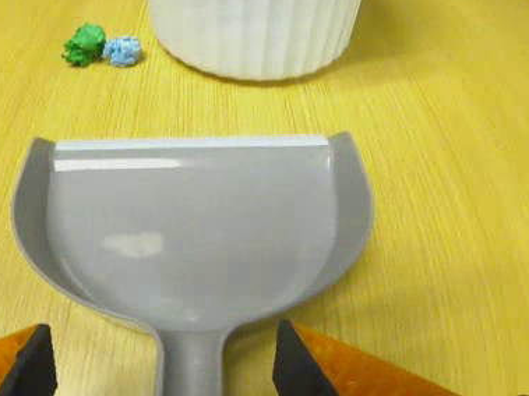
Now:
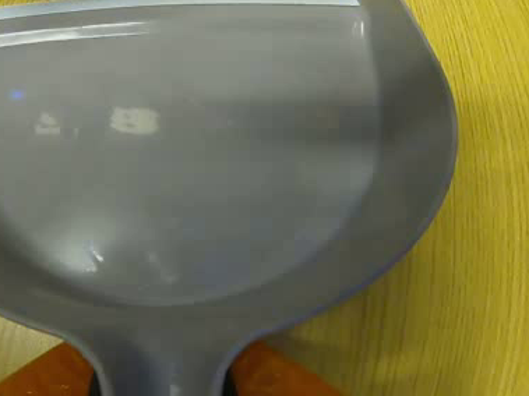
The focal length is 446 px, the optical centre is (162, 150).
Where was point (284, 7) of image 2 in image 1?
[241, 137]
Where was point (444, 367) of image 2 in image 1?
[392, 354]
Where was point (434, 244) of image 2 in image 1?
[364, 276]
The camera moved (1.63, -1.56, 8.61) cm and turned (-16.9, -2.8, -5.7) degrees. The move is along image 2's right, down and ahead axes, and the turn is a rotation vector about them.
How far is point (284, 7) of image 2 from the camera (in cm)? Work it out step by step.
Match in image 1: (241, 137)
Lens distortion: too large to triangulate
Depth ≈ 17.5 cm
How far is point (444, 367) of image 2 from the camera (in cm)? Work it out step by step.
Match in image 1: (392, 354)
Lens distortion: too large to triangulate
Depth ≈ 11.5 cm
